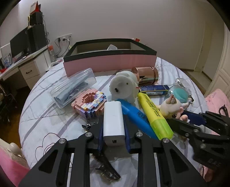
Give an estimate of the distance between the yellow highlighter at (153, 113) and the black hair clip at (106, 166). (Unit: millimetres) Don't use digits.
Ninety-four millimetres.
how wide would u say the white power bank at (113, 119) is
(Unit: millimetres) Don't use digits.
Twenty-two millimetres.
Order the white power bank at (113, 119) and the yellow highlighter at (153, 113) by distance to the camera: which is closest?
The white power bank.
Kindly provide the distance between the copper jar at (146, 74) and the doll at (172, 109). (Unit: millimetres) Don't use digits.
Ninety-four millimetres.
